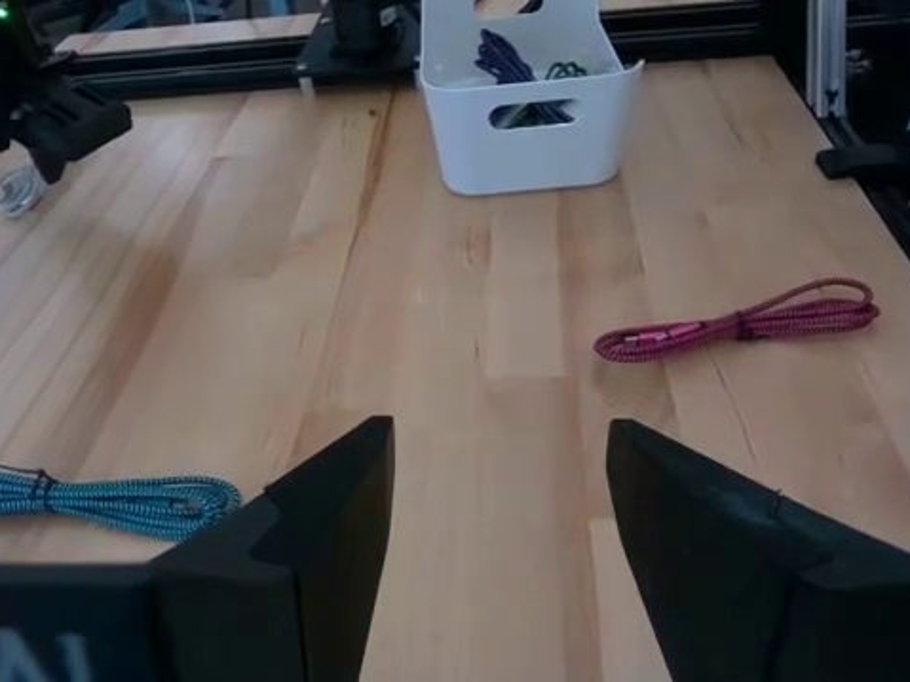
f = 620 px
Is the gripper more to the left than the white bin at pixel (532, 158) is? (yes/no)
yes
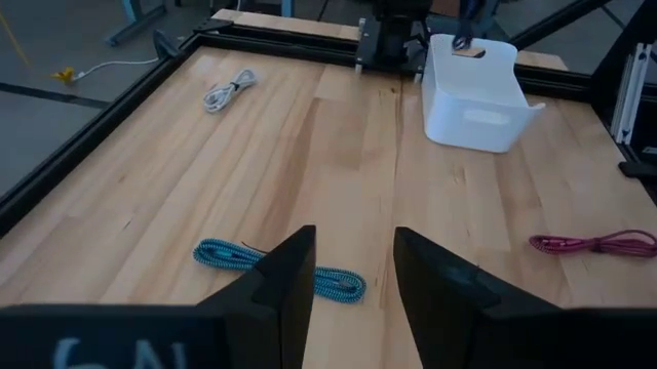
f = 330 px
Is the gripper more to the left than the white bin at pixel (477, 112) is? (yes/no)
yes
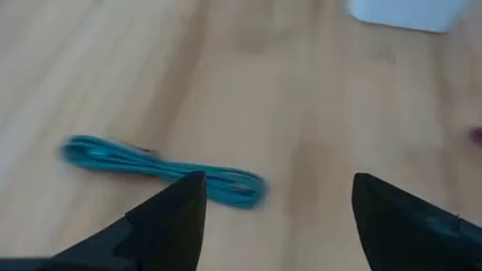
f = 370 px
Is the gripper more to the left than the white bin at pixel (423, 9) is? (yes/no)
yes
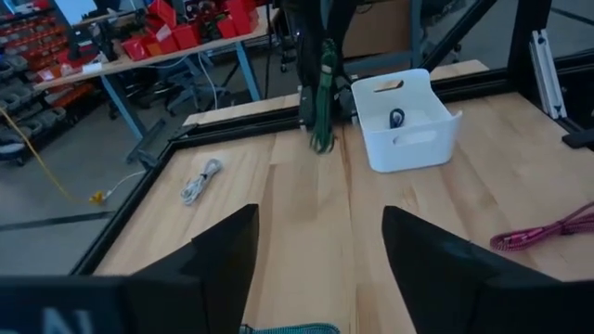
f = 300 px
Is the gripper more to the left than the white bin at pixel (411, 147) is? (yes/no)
yes
